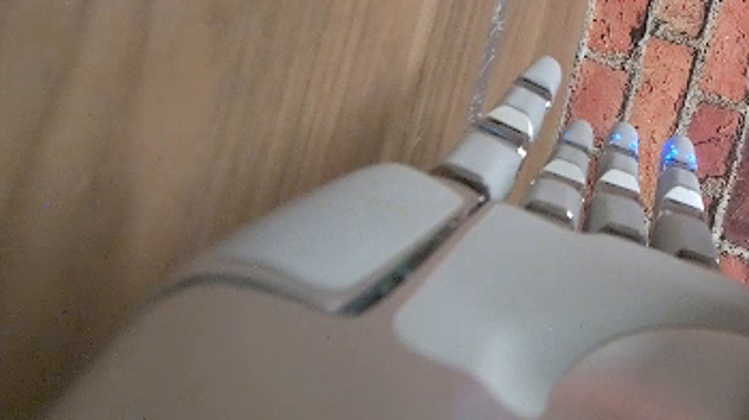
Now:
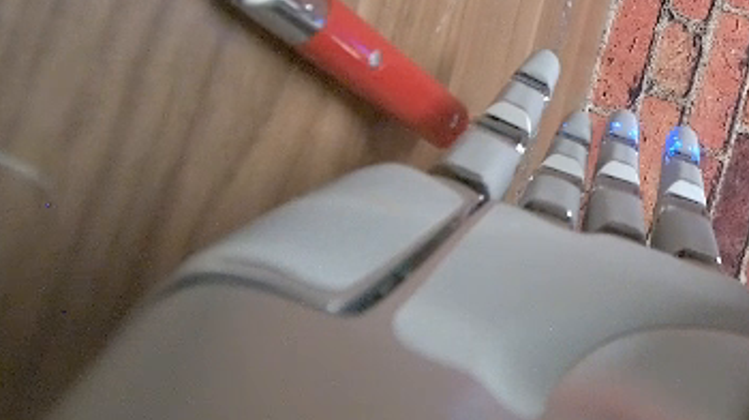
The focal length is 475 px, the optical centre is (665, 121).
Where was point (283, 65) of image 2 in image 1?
out of view
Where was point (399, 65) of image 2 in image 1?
out of view
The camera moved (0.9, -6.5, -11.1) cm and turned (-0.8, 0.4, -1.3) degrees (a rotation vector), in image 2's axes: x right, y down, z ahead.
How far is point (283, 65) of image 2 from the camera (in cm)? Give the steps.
In image 1: out of view, so can't triangulate
Estimated depth ~ 11.0 cm
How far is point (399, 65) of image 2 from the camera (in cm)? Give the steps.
In image 1: out of view, so can't triangulate
Estimated depth ~ 13.3 cm
